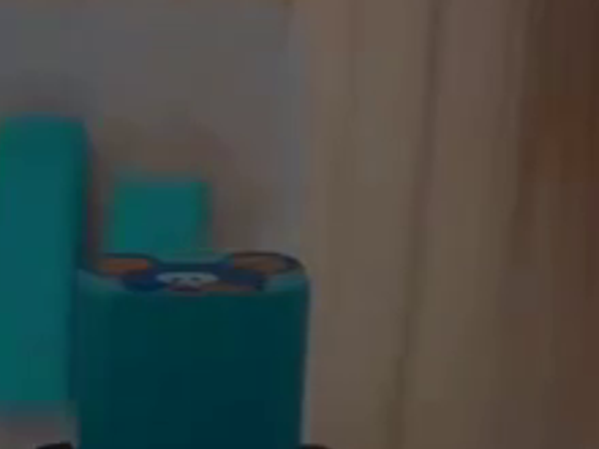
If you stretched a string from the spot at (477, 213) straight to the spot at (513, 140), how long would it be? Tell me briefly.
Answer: Close to 2.1 centimeters.
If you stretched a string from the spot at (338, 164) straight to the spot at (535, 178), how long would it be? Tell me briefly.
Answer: Close to 4.9 centimeters.
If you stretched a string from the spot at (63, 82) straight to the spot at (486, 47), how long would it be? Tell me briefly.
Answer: Close to 11.2 centimeters.
